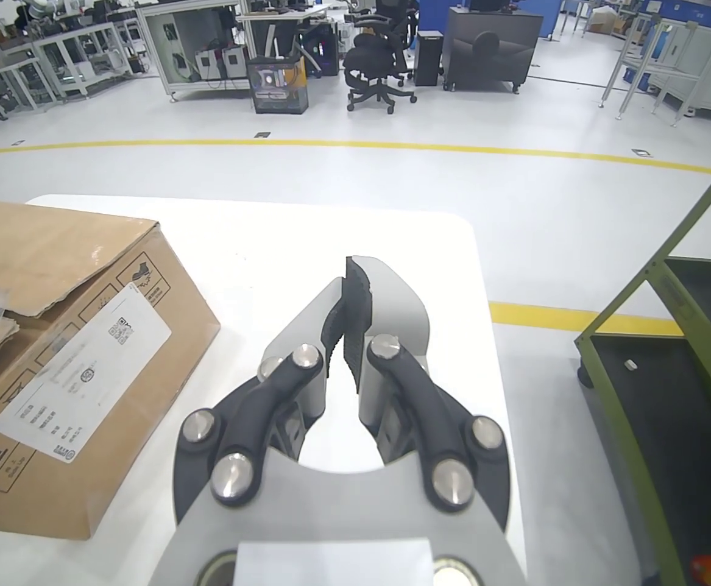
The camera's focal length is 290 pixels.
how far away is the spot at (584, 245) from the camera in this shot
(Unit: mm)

I'd say 1359 mm.

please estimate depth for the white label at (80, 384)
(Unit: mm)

It's about 211 mm away.

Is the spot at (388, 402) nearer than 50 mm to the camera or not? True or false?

false

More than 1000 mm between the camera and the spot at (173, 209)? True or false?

false

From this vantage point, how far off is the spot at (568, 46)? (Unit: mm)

Approximately 4359 mm.

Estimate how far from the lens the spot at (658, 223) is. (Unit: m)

1.461 m or so.

